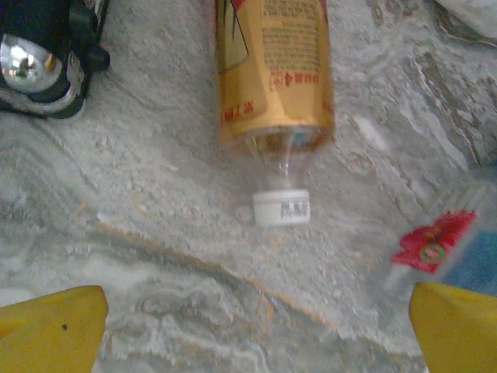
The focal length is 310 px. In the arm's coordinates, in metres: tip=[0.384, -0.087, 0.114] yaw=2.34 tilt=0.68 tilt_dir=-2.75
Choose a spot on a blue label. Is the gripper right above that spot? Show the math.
Blue label: at (474, 273)
Spot straight below the gripper: (211, 272)
Offset right in the picture ≈ 0.176 m
Offset up in the picture ≈ -0.004 m
Picture right, in the arm's axes = (cos(yaw), sin(yaw)) = (cos(2.34), sin(2.34)) = (-0.696, 0.718)
Picture up, in the arm's axes = (-sin(yaw), cos(yaw)) = (-0.718, -0.696)
Move = offset right * picture right + offset up * picture up = 0.176 * (-0.696, 0.718) + (-0.004) * (-0.718, -0.696) = (-0.120, 0.129) m
Target = tip + move = (0.384, -0.087) + (-0.120, 0.129) = (0.264, 0.042) m
Distance to move = sqrt((-0.120)^2 + 0.129^2) = 0.176 m
Lined up (within 0.02 m)? 0.176 >= 0.02, so no
